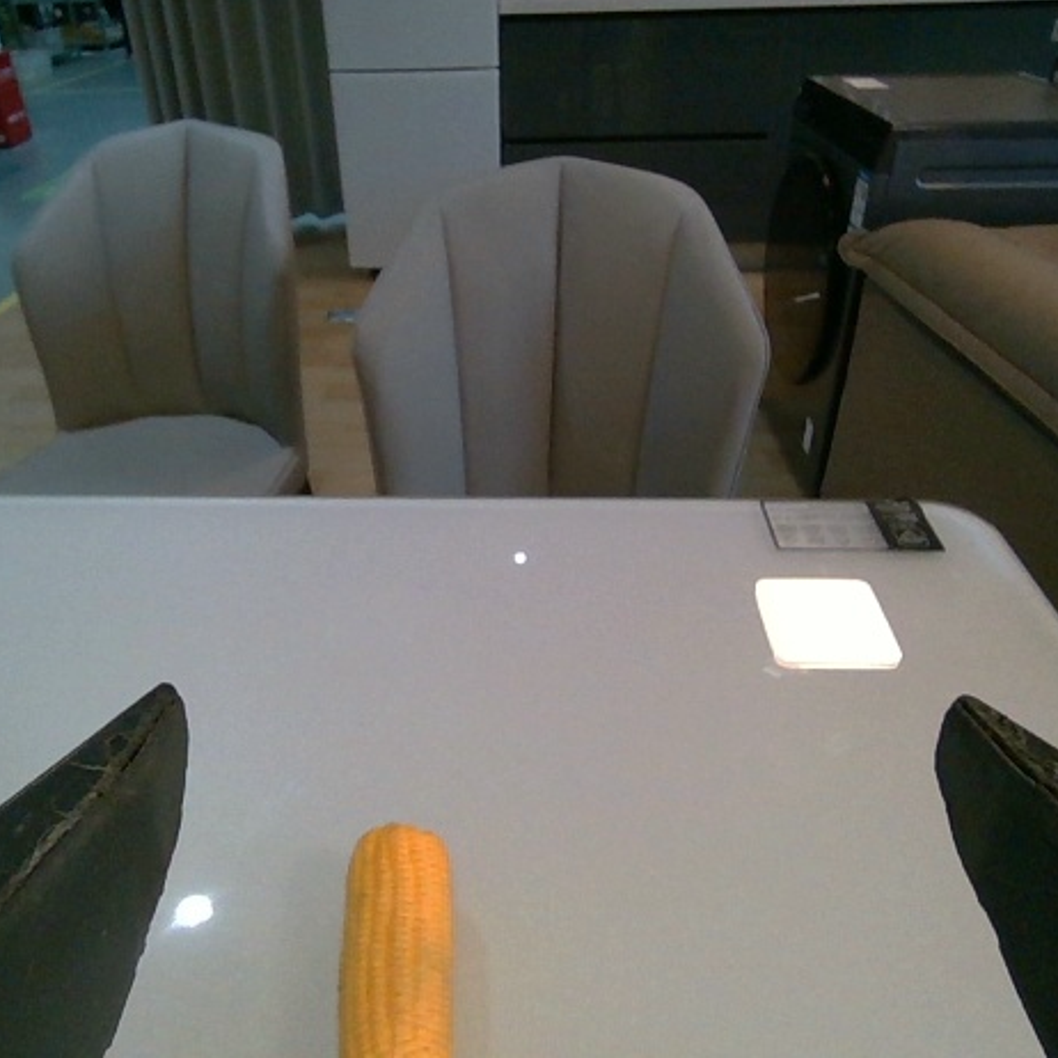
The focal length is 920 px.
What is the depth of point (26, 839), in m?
0.074
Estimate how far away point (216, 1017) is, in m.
0.413
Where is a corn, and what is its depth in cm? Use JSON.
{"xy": [397, 967], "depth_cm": 38.4}
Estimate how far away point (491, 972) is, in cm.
43.2
